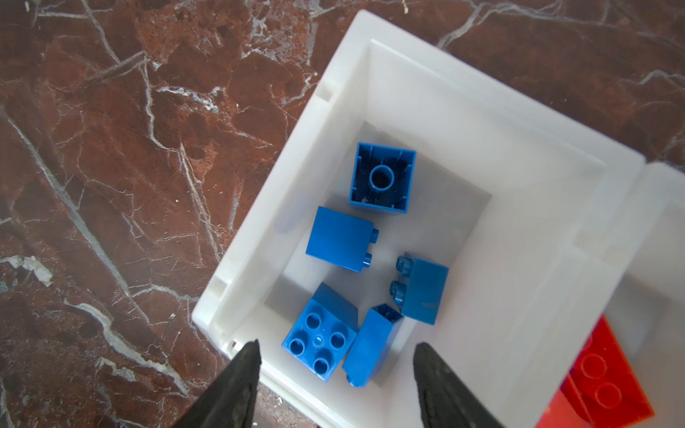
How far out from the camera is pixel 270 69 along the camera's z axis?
0.611ft

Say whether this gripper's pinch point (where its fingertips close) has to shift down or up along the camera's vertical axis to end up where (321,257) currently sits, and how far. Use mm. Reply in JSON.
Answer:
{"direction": "up", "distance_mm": 24}

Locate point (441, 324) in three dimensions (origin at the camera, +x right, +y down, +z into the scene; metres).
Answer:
(0.060, 0.058, 0.135)

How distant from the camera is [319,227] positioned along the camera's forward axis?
15.9 centimetres

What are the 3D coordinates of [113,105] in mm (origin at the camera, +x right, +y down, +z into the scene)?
(-182, -85, 200)

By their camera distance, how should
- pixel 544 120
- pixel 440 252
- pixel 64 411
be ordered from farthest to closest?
pixel 64 411, pixel 440 252, pixel 544 120

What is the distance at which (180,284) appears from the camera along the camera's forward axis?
188mm

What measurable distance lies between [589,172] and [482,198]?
73 mm

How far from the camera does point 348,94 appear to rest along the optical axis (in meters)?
0.11

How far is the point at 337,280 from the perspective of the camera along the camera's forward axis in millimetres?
173

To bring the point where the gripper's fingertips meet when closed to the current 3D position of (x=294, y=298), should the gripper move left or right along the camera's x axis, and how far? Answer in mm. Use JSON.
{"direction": "left", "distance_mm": 28}

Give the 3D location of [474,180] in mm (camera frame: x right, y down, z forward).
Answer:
(91, -21, 158)

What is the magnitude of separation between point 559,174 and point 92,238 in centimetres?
31.1

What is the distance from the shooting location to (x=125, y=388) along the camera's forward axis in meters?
0.19

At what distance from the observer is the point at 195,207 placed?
0.19 m

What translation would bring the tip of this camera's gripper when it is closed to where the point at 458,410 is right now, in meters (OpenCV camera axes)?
(0.033, -0.004, -0.033)

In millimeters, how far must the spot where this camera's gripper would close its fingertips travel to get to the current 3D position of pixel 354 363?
52

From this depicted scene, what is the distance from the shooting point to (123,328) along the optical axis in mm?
193

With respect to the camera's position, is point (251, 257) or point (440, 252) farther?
point (440, 252)

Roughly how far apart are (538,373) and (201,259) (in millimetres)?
204

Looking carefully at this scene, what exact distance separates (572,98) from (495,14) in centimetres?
7.6

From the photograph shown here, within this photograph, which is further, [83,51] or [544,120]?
[83,51]

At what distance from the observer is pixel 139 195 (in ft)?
0.64

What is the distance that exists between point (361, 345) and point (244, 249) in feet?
0.28

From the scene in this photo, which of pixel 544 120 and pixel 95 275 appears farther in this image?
pixel 95 275

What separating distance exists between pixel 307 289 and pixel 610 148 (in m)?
0.17

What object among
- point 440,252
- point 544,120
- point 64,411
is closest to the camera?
point 544,120
